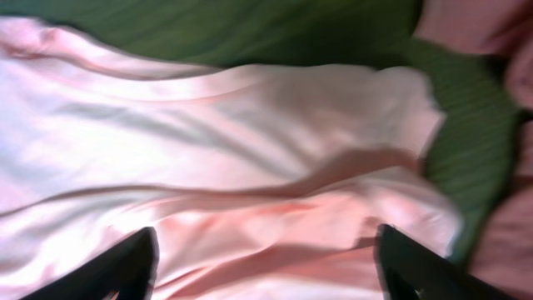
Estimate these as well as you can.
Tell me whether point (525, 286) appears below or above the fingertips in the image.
below
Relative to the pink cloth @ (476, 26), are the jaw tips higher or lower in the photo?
lower
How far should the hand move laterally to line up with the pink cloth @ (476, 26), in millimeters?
139 to the right
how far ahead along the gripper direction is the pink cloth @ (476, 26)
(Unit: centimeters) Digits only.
12.2
